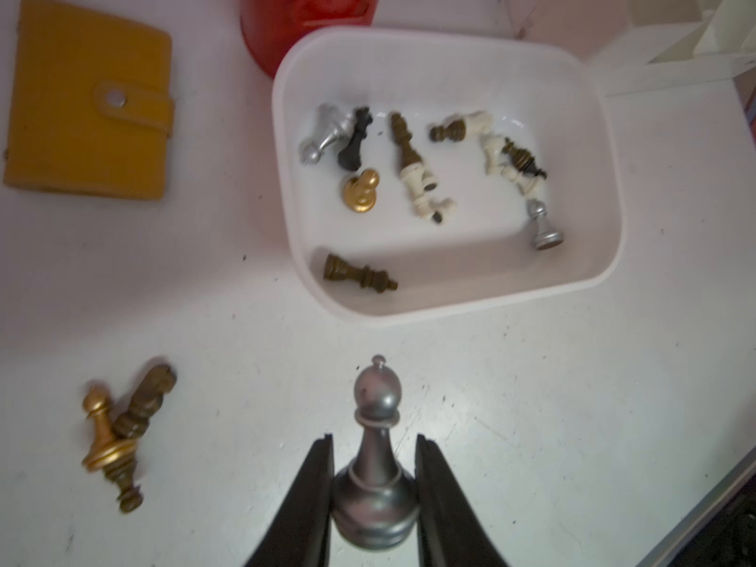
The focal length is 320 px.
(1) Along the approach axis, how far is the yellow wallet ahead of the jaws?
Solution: 14.9 centimeters
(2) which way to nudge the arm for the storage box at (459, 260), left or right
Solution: right
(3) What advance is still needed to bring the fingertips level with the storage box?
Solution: 18.1 centimeters
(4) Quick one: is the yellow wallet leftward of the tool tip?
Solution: yes
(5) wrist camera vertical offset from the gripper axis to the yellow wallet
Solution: up by 9.3 centimeters
